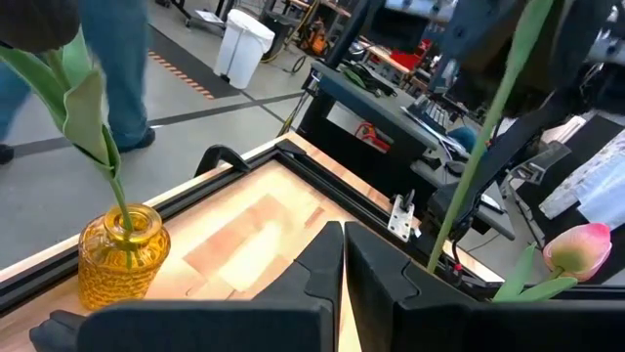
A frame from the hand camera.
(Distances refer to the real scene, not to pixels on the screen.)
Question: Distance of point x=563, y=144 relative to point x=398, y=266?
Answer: 6.16 metres

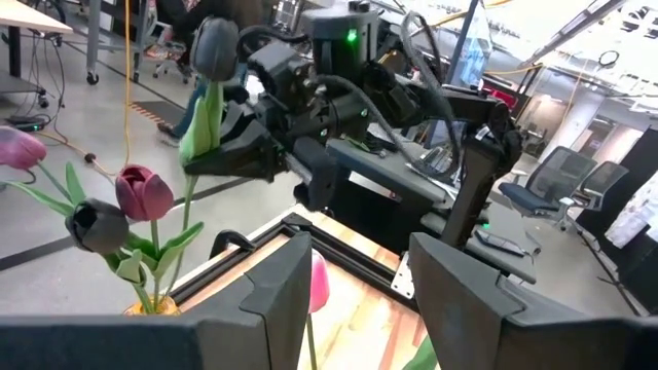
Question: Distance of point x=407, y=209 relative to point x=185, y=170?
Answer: 0.85 metres

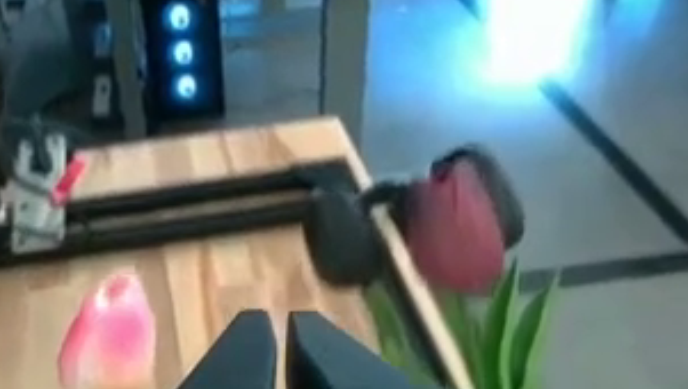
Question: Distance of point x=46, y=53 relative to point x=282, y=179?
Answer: 2.16 metres

